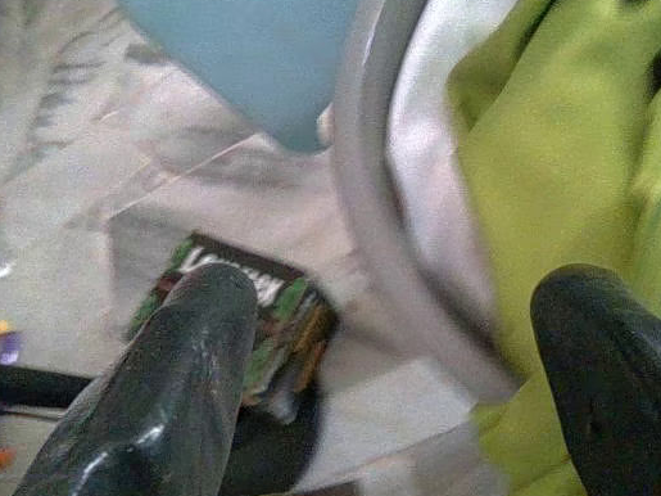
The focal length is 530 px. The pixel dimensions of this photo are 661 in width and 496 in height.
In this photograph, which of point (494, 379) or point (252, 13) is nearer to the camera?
point (494, 379)

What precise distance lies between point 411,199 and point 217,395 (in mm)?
157

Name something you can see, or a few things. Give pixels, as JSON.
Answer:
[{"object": "dark printed box", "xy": [265, 311]}]

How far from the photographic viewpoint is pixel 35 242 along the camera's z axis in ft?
3.797

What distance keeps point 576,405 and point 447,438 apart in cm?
66.8

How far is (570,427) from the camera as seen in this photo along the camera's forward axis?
8.6cm

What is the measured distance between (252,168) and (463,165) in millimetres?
821

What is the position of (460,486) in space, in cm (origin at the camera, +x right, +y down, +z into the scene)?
(17.3, 31.7, 66.9)

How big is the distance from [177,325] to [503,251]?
4.97 inches

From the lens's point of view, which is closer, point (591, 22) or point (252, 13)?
point (591, 22)

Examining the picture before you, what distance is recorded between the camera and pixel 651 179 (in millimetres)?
133

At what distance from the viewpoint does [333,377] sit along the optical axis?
31.29 inches

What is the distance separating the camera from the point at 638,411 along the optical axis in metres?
0.063

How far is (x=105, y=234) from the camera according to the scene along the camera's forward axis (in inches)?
42.38

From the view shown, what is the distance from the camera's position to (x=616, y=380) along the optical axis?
68 millimetres

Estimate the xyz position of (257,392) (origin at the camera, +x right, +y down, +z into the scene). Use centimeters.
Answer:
(-9.2, 18.5, 66.1)

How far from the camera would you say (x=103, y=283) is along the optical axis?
1.040 m
